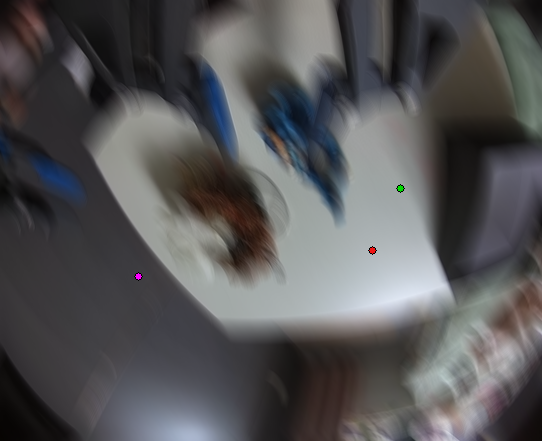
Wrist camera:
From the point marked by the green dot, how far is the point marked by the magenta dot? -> ~66.7 cm
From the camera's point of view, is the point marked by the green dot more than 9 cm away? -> yes
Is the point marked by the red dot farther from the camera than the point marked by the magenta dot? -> no
